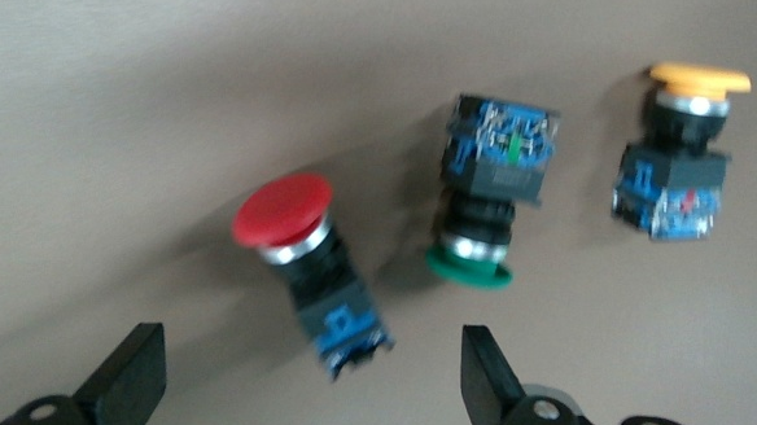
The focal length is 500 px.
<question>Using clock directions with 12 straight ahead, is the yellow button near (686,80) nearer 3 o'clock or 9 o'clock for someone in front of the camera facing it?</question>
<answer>9 o'clock</answer>
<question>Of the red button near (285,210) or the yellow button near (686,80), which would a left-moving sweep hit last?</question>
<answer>The red button</answer>
